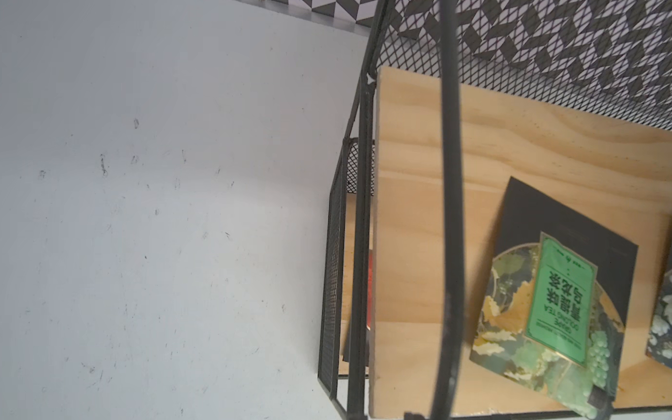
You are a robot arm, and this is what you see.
Q1. distance from camera to point (165, 142)?
A) 508 millimeters
B) 302 millimeters
A1. B

Q2. How far is point (145, 141) from me, looking through this camera?
A) 300 millimeters
B) 163 millimeters
A2. A

Q3. Work out how far point (94, 52) is from the camera's viewpoint.
A) 690 millimeters
B) 465 millimeters
C) 211 millimeters
D) 314 millimeters
A3. D

Q4. whether point (224, 234) is farther from the viewer than point (625, 130)
A) No
B) Yes
A4. B

Q5. Please determine how far apart point (374, 247) and point (385, 372) are.
A) 85 millimeters
B) 21 millimeters
C) 34 millimeters
D) 53 millimeters
A5. D

